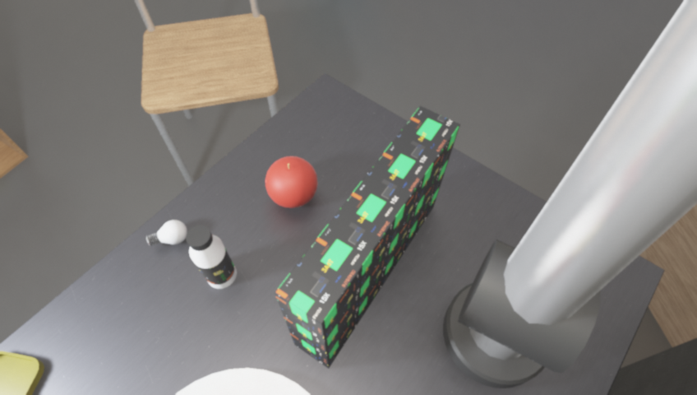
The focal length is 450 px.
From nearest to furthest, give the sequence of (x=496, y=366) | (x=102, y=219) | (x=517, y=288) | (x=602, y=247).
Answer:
(x=602, y=247), (x=517, y=288), (x=496, y=366), (x=102, y=219)

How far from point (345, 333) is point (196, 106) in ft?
3.61

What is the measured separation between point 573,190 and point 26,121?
231.8cm

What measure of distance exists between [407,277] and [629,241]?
0.36m

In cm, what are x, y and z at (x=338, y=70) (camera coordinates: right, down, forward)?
(-5.0, -61.7, 216.4)

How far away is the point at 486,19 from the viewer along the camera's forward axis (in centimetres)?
237.7

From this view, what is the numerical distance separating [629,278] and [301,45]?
6.377ft

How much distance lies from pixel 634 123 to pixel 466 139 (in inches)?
67.21

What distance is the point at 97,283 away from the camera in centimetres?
65.1

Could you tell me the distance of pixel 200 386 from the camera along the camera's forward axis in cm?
55.9

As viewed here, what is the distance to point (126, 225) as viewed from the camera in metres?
1.70

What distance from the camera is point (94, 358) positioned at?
1.953ft

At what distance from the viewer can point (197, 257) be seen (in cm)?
56.8

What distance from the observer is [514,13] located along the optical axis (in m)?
2.40

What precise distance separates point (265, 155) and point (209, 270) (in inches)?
10.01

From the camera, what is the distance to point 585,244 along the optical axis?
347 mm

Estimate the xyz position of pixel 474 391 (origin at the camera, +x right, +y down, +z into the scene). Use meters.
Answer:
(0.163, 0.250, 0.576)

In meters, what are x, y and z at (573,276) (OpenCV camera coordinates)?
(0.190, 0.066, 0.376)

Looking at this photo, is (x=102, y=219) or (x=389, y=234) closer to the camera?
(x=389, y=234)

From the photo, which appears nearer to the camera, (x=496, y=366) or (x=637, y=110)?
(x=637, y=110)

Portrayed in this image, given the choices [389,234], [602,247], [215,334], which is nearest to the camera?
[602,247]

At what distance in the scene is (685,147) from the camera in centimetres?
25.9
